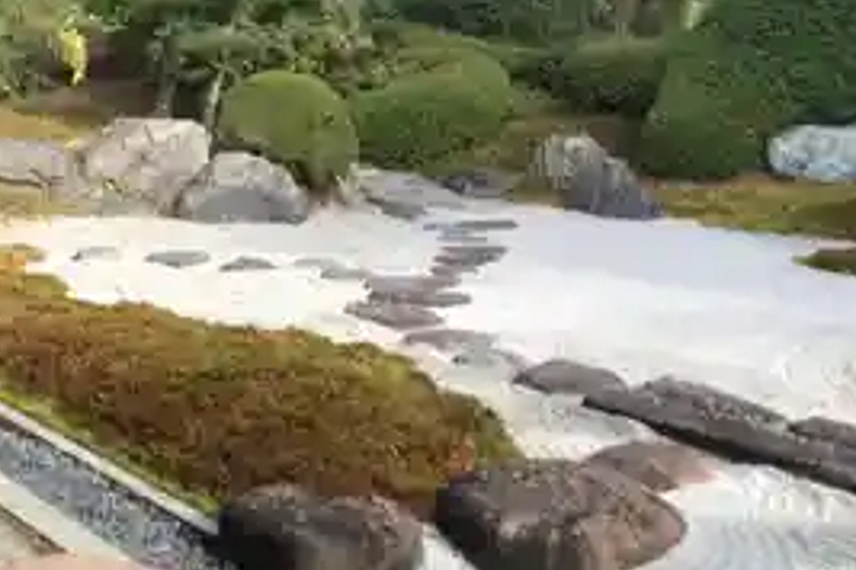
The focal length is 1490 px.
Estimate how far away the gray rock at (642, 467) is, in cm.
441.8
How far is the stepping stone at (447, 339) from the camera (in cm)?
606.2
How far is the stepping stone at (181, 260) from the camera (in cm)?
792.6
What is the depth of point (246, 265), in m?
7.80
